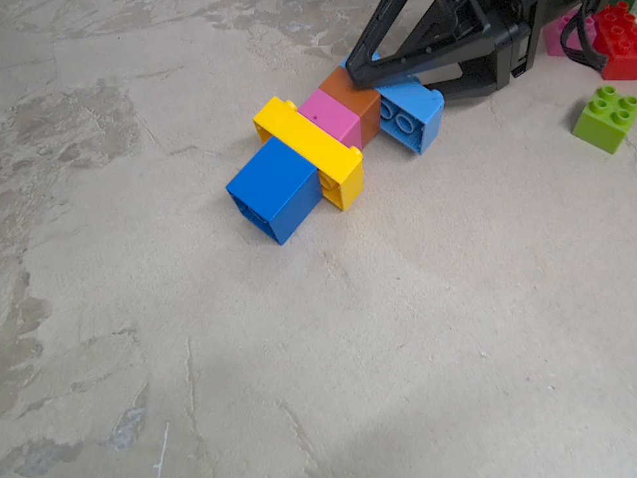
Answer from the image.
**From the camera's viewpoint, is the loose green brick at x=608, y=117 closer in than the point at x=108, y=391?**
no

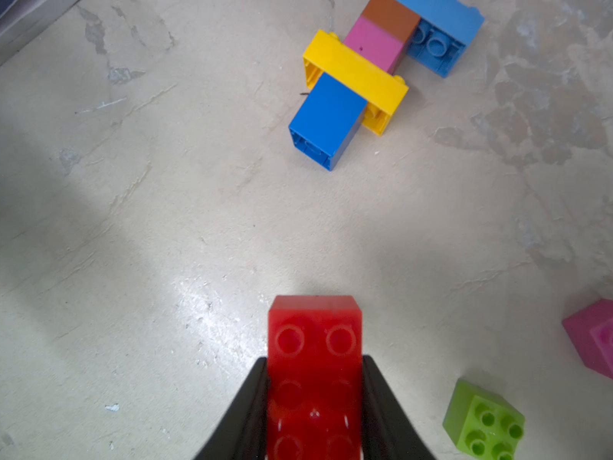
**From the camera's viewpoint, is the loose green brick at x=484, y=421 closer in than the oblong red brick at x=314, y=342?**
no

